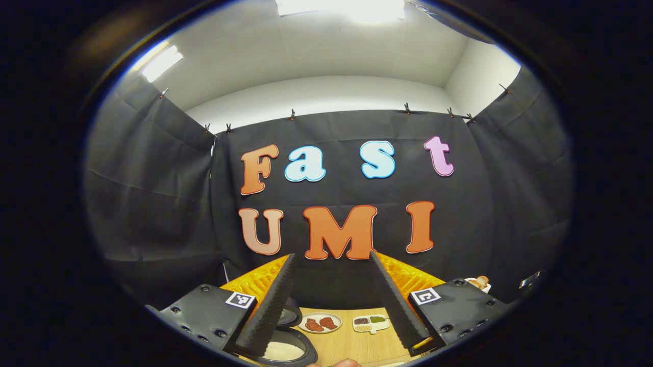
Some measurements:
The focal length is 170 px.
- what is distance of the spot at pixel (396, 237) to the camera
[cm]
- Approx. 69.5 centimeters
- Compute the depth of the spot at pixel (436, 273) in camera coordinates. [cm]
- Approx. 57.8 centimeters
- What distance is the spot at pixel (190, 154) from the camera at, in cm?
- Approx. 78.3 centimeters
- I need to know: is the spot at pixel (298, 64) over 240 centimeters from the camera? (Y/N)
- N
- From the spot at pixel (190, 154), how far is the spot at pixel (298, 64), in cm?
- Approx. 171.6 centimeters
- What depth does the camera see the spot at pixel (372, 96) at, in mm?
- Approx. 1492 millimeters
